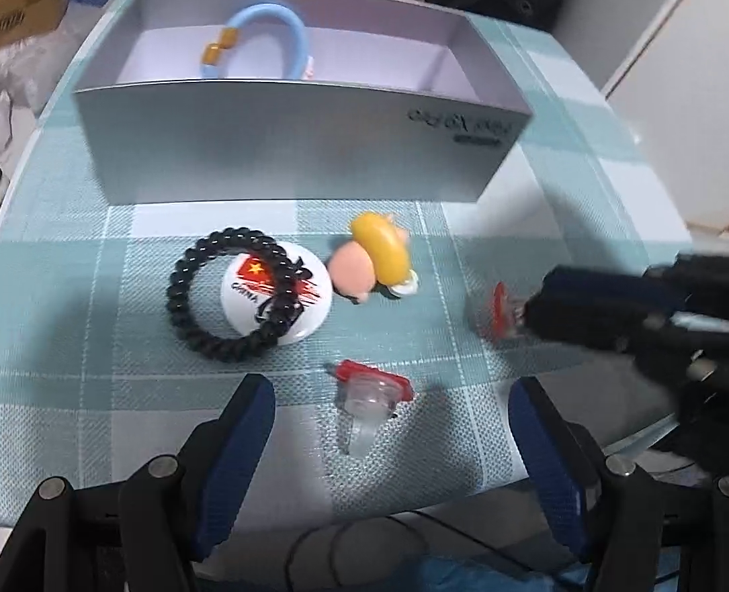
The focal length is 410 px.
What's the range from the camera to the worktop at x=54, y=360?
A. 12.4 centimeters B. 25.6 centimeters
A

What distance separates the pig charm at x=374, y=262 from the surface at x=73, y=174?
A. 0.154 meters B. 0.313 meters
A

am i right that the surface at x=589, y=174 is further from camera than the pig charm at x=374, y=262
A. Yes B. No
A

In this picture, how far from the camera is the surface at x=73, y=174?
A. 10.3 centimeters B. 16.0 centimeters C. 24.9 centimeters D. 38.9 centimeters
B

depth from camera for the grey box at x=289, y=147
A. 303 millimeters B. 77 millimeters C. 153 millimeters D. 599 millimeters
C

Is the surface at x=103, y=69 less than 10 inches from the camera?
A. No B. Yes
B

